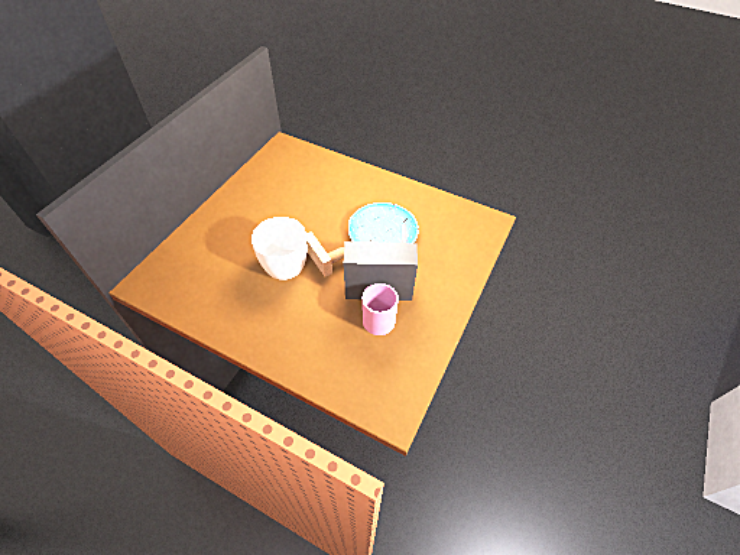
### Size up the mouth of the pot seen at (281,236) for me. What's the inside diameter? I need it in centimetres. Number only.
12.4

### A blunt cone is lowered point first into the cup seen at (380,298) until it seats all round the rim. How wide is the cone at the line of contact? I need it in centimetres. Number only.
7.1

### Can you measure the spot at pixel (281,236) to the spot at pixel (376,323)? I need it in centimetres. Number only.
36.0

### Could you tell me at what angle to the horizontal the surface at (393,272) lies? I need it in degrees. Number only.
89

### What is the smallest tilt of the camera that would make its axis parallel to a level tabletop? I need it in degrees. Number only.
54

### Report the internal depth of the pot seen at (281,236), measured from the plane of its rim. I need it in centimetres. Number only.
10.6

